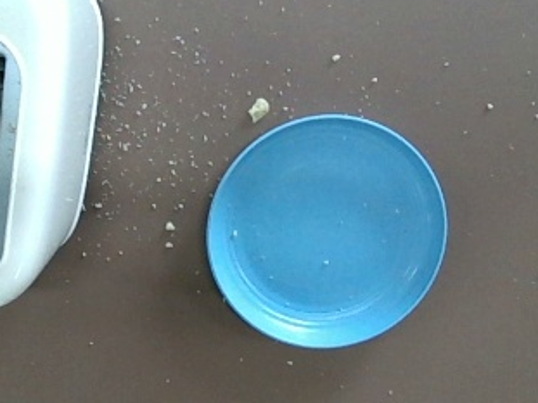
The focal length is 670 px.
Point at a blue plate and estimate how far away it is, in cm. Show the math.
Position in the image: (327, 208)
Edge pixels: (208, 230), (447, 230)
Size in pixels = 447 − 208 = 239 px
Physical size ≈ 19.7 cm
Distance = focal length × physical size ÷ size in pixels = 670 × 19.7 ÷ 239 = 55.2 cm
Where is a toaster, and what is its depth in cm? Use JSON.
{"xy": [6, 25], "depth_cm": 36.9}
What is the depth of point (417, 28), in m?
0.540
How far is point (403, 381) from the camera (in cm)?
60.4
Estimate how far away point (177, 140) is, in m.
0.550
